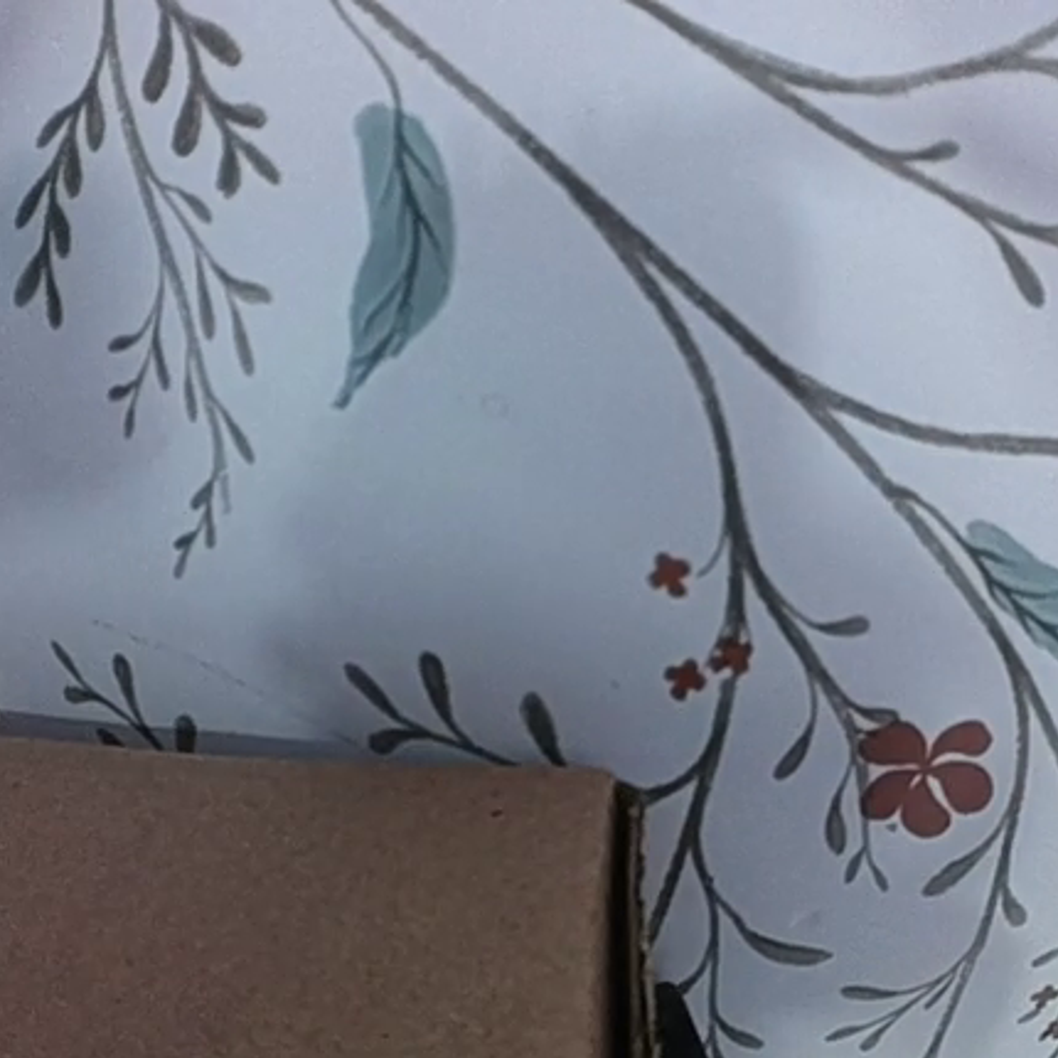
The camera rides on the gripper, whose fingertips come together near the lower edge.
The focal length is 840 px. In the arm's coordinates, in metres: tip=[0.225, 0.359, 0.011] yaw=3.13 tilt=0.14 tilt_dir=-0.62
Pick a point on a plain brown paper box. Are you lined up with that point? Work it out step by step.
Plain brown paper box: at (210, 970)
Spot straight below the gripper: (616, 1002)
Offset right in the picture ≈ -0.025 m
Offset up in the picture ≈ 0.037 m
Picture right, in the arm's axes = (cos(yaw), sin(yaw)) = (cos(3.13), sin(3.13)) = (-1.000, 0.012)
Picture up, in the arm's axes = (-sin(yaw), cos(yaw)) = (-0.012, -1.000)
Move = offset right × picture right + offset up × picture up = -0.025 × (-1.000, 0.012) + 0.037 × (-0.012, -1.000) = (0.025, -0.037) m
New position = tip + move = (0.225, 0.359) + (0.025, -0.037) = (0.250, 0.322) m
Distance to move = √(0.025² + (-0.037)²) = 0.045 m
Lined up (within 0.02 m)? 0.045 ≥ 0.02, so no
